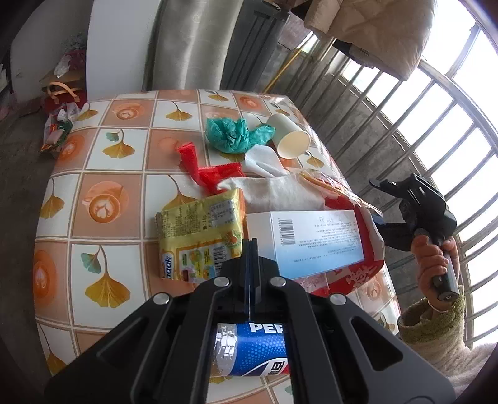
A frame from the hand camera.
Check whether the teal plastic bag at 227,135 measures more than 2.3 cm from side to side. yes
